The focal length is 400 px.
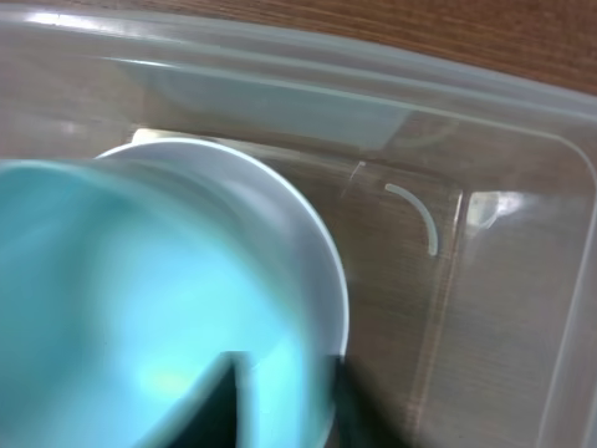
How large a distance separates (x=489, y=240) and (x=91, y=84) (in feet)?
0.676

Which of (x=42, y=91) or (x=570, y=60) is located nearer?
(x=570, y=60)

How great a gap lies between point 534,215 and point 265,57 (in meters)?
0.144

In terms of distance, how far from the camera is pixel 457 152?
0.606ft

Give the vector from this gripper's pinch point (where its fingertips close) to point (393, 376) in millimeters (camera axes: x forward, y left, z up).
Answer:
(100, -47, -39)

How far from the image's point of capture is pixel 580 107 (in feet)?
0.586

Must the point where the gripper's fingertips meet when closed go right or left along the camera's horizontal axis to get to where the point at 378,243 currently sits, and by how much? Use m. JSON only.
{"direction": "right", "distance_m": 0.039}

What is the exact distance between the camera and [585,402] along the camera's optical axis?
0.619 feet

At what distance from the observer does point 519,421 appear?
19.2 centimetres

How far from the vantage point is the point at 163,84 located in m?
0.194

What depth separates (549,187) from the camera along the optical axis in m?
0.182

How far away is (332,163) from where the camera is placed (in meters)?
0.190

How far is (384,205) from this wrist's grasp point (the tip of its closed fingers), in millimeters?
112

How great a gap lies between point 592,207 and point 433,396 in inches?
4.49

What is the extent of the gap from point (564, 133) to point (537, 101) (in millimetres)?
19

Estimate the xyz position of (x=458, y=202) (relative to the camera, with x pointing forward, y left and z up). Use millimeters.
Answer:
(186, -74, 10)

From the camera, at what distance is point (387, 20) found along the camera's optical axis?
0.600ft

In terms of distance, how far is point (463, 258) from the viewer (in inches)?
7.41

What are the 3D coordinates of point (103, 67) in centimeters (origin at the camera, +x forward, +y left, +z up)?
(19.6, 9.6, 7.7)

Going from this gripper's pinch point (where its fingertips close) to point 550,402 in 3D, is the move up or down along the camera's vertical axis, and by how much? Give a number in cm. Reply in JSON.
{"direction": "down", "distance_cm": 5.0}

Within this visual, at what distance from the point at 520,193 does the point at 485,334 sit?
0.221ft

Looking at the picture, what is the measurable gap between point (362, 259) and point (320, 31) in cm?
10.8

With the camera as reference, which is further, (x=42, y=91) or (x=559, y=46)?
(x=42, y=91)

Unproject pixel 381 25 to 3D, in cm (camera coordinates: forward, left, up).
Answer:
(18.3, -3.8, 9.1)
